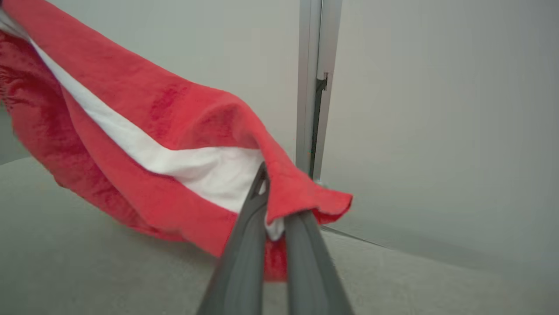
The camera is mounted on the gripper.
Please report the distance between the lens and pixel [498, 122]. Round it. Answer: Estimated at 35 centimeters.
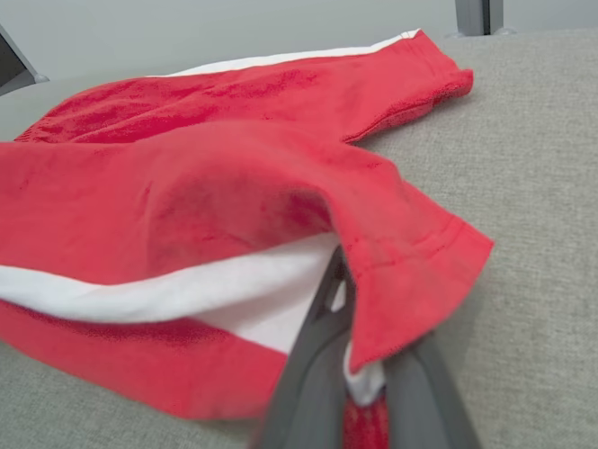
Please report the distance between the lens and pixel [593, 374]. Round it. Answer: Estimated at 13 centimeters.
